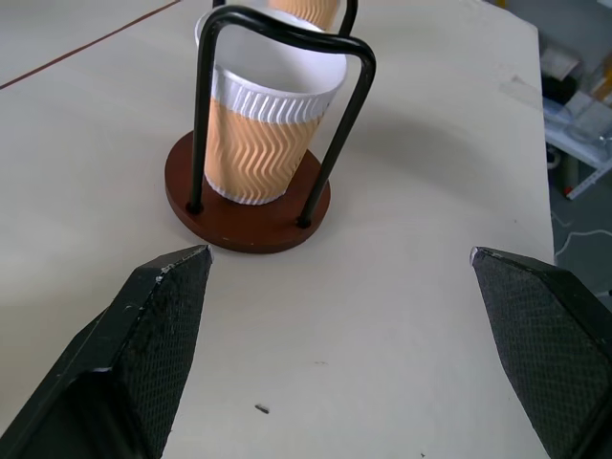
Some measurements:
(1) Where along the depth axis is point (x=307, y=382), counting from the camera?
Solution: 6.9in.
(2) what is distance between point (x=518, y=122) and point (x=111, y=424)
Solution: 17.4in.
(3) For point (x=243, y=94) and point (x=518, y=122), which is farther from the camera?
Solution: Point (x=518, y=122).
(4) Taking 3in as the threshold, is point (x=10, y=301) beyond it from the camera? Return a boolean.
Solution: True
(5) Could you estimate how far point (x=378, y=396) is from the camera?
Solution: 7.1in.
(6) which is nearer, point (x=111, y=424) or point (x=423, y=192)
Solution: Point (x=111, y=424).
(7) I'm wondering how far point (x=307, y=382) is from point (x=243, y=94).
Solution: 5.2in.
